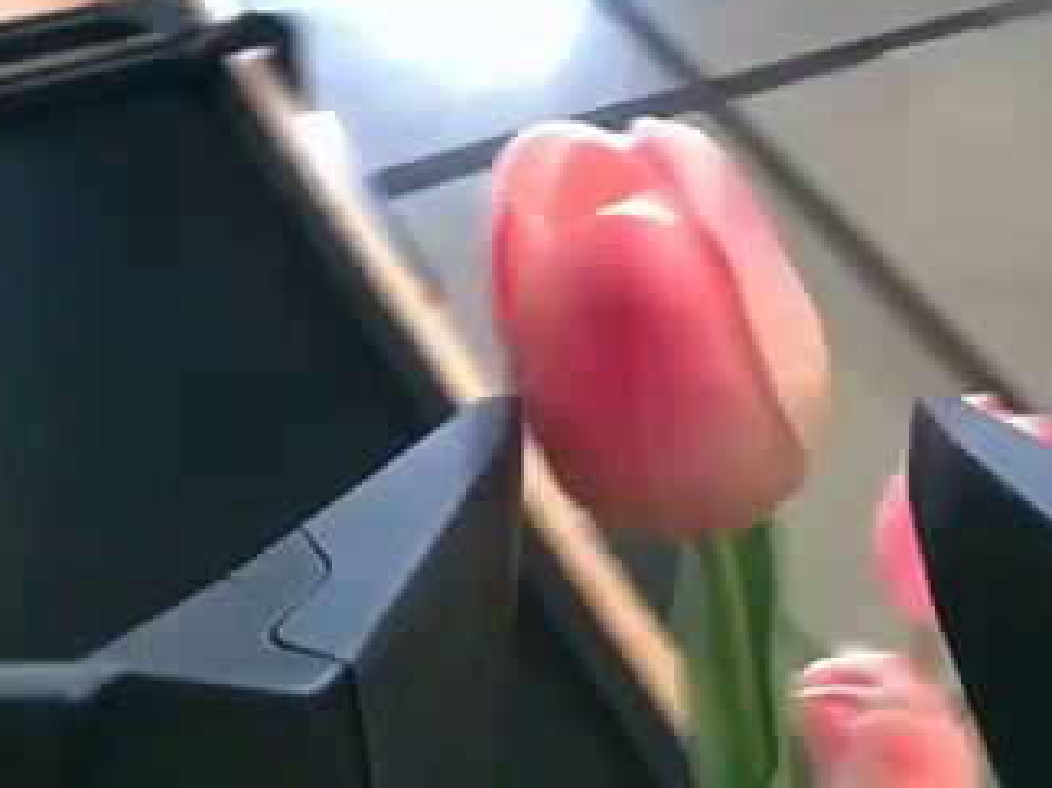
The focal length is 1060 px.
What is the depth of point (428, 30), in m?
2.158
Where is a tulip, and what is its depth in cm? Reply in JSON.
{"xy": [659, 327], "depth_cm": 10.1}
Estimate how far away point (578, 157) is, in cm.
11.4
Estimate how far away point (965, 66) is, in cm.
240.1
